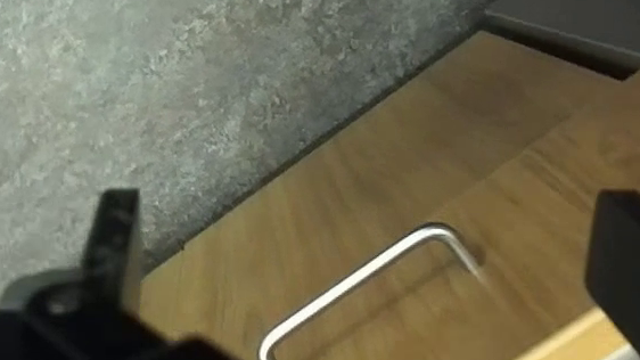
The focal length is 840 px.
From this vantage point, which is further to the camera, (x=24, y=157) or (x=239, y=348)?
(x=24, y=157)

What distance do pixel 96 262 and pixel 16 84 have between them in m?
1.066

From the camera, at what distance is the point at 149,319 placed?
95.8 centimetres

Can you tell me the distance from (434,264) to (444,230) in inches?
0.86

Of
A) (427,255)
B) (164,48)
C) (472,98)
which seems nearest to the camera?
(427,255)

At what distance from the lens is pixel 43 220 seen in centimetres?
117.3

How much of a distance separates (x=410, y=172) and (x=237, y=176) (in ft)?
1.321

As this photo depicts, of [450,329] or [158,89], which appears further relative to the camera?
[158,89]

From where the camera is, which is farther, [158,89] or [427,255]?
[158,89]

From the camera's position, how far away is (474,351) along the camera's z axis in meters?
0.354

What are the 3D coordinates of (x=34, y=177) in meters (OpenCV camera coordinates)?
(-0.406, -0.002, 1.153)

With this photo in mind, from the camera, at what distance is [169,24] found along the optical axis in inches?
43.57

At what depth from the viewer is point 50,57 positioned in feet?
3.621

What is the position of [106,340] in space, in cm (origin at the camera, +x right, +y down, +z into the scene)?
(-2.7, 2.0, 10.6)

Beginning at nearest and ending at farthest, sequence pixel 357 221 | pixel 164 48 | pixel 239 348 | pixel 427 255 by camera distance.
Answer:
pixel 427 255, pixel 239 348, pixel 357 221, pixel 164 48

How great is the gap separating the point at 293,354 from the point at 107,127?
0.773 metres

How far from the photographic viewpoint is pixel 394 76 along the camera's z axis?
1.156m

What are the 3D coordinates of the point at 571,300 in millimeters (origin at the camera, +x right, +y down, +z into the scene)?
(94, 45, 343)

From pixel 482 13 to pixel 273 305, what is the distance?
0.560 metres

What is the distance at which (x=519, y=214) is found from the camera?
16.42 inches

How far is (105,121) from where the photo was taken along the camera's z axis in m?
1.137

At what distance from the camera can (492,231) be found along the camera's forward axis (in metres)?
0.419

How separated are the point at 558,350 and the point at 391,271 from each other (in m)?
0.127
